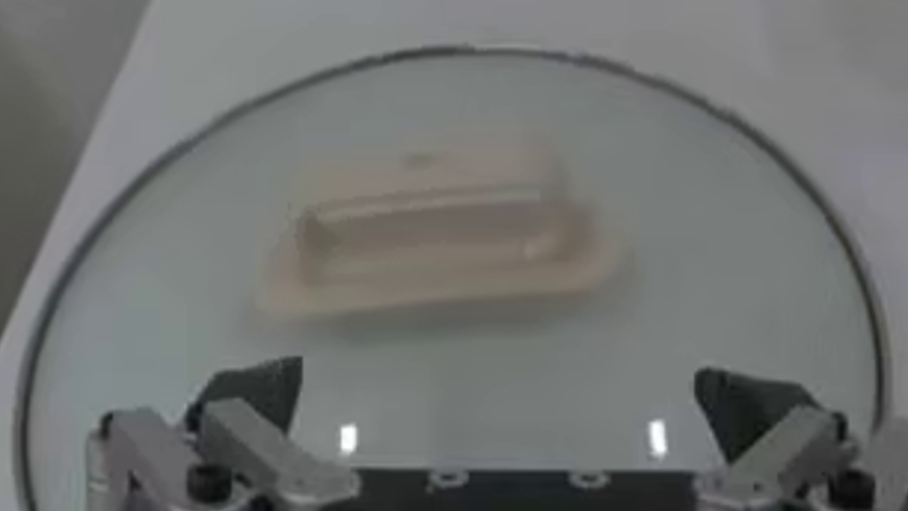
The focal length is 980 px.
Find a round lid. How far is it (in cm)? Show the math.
Location: (488, 384)
Edge pixels: (18, 414), (811, 186)
Size in the image = √((811 - 18)² + (414 - 186)²) = 825 px
True size ≈ 28.1 cm
Depth = focal length · true size / size in the image = 980 · 28.1 / 825 = 33.4 cm
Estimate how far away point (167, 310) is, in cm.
33.2
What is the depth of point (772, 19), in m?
0.44
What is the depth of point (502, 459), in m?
0.29
